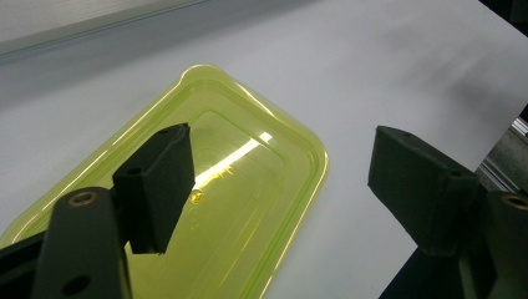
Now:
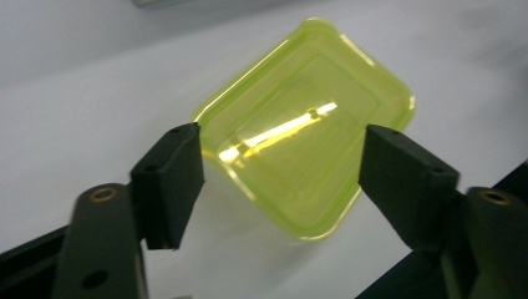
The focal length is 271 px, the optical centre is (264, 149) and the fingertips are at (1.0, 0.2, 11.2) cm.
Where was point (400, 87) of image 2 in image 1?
[309, 140]
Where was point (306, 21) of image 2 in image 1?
[190, 70]
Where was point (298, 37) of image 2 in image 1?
[180, 91]
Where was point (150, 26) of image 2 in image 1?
out of view
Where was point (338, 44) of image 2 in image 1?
[230, 93]
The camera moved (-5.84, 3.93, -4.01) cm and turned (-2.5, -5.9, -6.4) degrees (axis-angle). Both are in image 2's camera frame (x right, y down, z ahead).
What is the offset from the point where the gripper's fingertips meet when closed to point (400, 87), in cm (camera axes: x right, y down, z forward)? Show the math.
Match in image 1: (309, 140)
Lens distortion: small
With the camera's turn undone = (309, 140) rotated by (2.5, 5.9, 6.4) degrees = (340, 135)
Parallax in x = 340 - 400 = -60 px
Pixels from centre = 340 - 264 = 76 px
Depth = (focal length · move right - pixels from centre · move ahead) / parallax = (271 · (-5.84) - 76 · (-4.01)) / (-60) = (-1582.64 - (-304.76)) / (-60) = -1277.88 / (-60) = 21.3 cm
Right of the camera = (x - centre x) · depth / focal length = (400 - 264) · 21.3 / 271 = 10.7 cm
Down from the camera = (y - centre y) · depth / focal length = (87 - 149) · 21.3 / 271 = -4.9 cm
From the fingertips = (right, down, depth) - fingertips = (10.7, -4.9, 21.3) - (1.0, 0.2, 11.2) = (9.7, -5.1, 10.1) cm
Between the fingers? no
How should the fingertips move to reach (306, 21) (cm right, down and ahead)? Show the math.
Match in image 1: (190, 70)
Lens distortion: small
With the camera's turn undone = (190, 70) rotated by (2.5, 5.9, 6.4) degrees = (228, 53)
Parallax in x = 228 - 306 = -78 px
Pixels from centre = 228 - 264 = -36 px
Depth = (focal length · move right - pixels from centre · move ahead) / parallax = (271 · (-5.84) - (-36) · (-4.01)) / (-78) = (-1582.64 - 144.36) / (-78) = -1727 / (-78) = 22.1 cm
Right of the camera = (x - centre x) · depth / focal length = (306 - 264) · 22.1 / 271 = 3.4 cm
Down from the camera = (y - centre y) · depth / focal length = (21 - 149) · 22.1 / 271 = -10.4 cm
From the fingertips = (right, down, depth) - fingertips = (3.4, -10.4, 22.1) - (1.0, 0.2, 11.2) = (2.4, -10.6, 10.9) cm
Between the fingers? no
